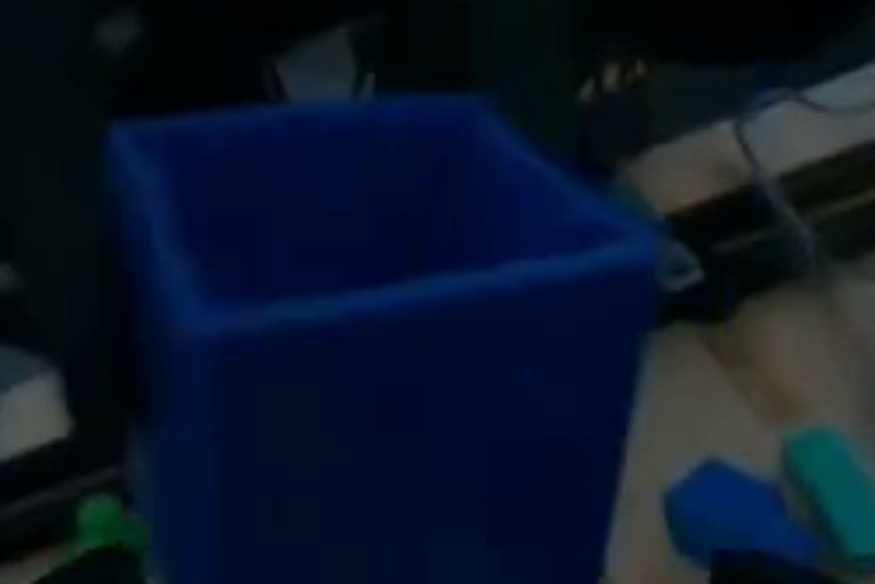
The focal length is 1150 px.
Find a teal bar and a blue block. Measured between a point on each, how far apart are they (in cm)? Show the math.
Teal bar: at (827, 477), depth: about 47.3 cm
Blue block: at (726, 512), depth: about 46.1 cm
Difference across the image: about 4.8 cm
Depth difference = 47.3 - 46.1 = 1.2 cm
Total distance = sqrt(difference across the image^2 + depth difference^2) = sqrt(4.8^2 + 1.2^2) = 4.9 cm
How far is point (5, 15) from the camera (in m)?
0.10
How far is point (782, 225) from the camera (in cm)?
61.5
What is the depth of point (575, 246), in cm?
7.8
